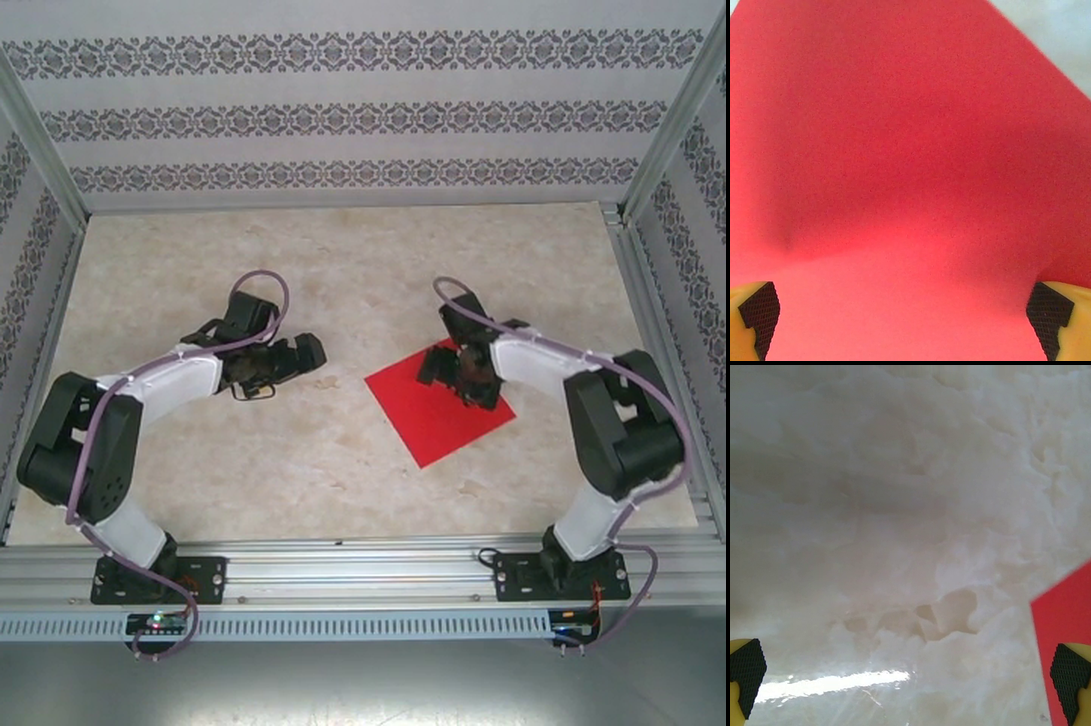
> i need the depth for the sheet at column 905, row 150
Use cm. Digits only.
9.0
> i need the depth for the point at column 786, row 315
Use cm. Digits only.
11.2
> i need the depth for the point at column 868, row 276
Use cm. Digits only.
10.2
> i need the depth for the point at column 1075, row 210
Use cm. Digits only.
8.4
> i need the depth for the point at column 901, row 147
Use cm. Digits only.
9.0
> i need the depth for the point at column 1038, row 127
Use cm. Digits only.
8.1
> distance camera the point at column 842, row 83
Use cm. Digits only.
8.7
